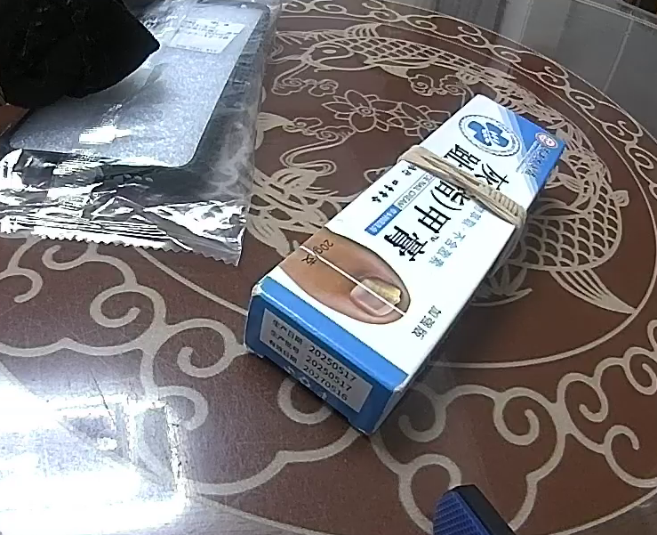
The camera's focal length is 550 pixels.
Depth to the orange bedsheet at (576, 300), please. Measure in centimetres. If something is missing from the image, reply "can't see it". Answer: can't see it
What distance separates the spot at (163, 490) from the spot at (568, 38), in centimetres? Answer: 43.8
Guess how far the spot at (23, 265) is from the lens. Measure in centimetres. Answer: 14.5
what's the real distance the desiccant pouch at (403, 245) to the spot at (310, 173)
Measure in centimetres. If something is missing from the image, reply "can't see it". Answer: can't see it
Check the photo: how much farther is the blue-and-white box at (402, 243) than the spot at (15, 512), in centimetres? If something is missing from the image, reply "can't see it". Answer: 4.6
